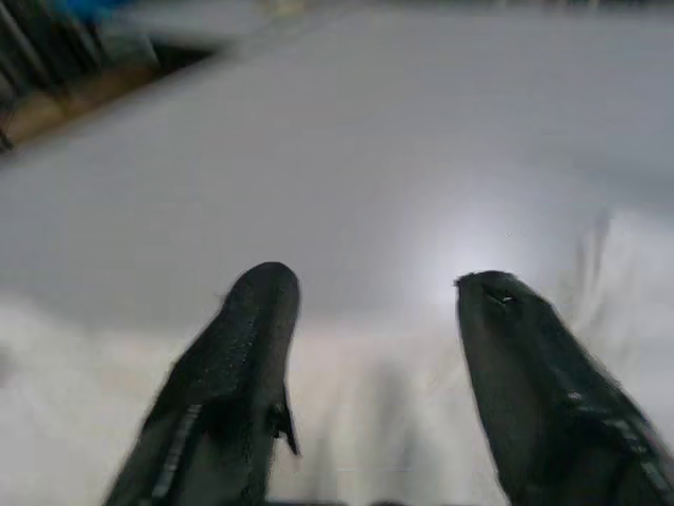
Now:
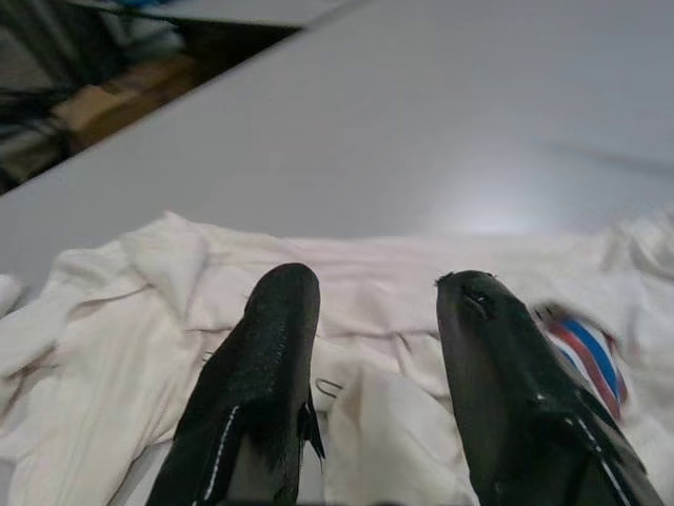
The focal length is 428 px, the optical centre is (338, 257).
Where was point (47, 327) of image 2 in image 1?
out of view
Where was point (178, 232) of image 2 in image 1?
out of view
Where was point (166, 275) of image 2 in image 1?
out of view
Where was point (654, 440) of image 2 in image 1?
out of view
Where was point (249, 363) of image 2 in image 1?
on the gripper
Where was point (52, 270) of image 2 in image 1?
out of view
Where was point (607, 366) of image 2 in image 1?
out of view
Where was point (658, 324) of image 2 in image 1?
out of view
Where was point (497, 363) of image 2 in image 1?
on the gripper
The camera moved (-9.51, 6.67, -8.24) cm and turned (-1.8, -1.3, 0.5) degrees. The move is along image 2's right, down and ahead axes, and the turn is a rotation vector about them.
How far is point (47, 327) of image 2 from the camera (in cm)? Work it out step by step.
In image 1: out of view, so can't triangulate
Estimated depth ≈ 31.1 cm
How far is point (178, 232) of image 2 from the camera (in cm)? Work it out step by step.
In image 1: out of view, so can't triangulate
Estimated depth ≈ 35.7 cm
